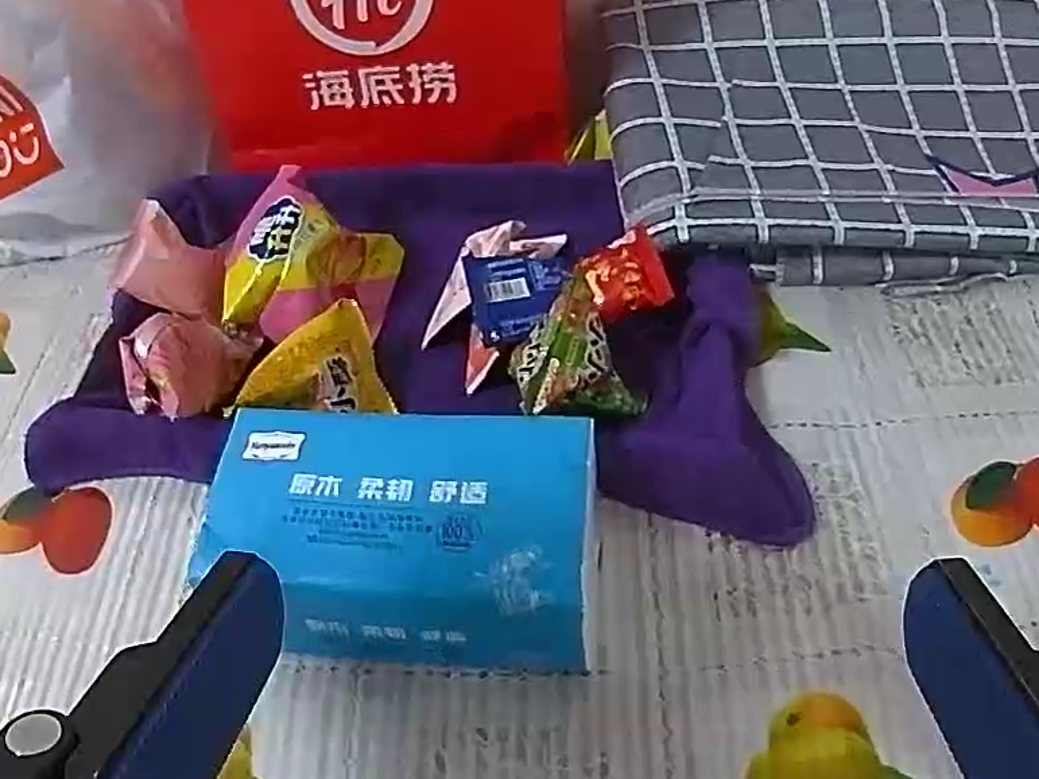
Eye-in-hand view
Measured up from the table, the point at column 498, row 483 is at 59 mm.
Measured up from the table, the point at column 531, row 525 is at 58 mm.
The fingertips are 197 mm off the table.
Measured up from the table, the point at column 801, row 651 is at 0 mm.
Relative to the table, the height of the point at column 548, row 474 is 58 mm.
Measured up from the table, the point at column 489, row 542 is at 58 mm.
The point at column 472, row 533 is 59 mm above the table.
